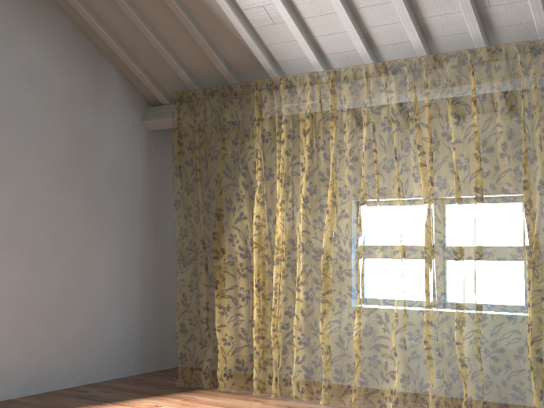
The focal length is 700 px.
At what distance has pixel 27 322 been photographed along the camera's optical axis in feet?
17.9

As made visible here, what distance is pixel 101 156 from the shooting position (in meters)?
6.18

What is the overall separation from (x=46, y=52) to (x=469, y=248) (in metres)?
8.81

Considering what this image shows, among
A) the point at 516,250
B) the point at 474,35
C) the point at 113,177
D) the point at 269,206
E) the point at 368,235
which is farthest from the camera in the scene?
the point at 269,206

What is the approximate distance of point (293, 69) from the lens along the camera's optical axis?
580 centimetres

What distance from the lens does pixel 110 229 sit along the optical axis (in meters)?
6.26

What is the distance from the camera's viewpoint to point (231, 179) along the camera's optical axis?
53.5 feet

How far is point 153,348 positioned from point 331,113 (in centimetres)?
1655

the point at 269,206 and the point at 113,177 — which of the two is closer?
the point at 113,177

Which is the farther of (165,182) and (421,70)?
(421,70)

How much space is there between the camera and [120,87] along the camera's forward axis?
642cm

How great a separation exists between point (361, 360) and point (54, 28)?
964 centimetres

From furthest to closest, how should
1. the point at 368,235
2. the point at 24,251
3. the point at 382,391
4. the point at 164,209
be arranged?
the point at 368,235, the point at 382,391, the point at 164,209, the point at 24,251

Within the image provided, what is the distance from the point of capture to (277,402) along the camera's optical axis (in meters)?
5.32

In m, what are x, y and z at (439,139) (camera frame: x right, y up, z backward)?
(3.09, 1.20, -12.88)

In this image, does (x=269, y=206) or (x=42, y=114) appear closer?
(x=42, y=114)

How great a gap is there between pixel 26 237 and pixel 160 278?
1681 millimetres

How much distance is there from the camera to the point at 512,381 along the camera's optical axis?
11.6 m

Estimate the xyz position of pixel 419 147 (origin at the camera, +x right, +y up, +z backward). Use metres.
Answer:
(4.13, 1.58, -19.62)

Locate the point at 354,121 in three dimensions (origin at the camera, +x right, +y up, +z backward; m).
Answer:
(1.53, 1.52, -12.90)

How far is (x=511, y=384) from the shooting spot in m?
11.6

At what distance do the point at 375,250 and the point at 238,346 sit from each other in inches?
155

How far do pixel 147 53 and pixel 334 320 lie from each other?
358 inches
